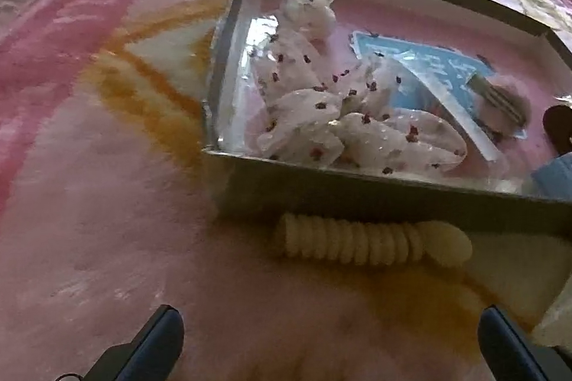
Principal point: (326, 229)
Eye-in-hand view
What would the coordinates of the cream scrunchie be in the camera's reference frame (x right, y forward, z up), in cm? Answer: (1.6, 14.2, -1.3)
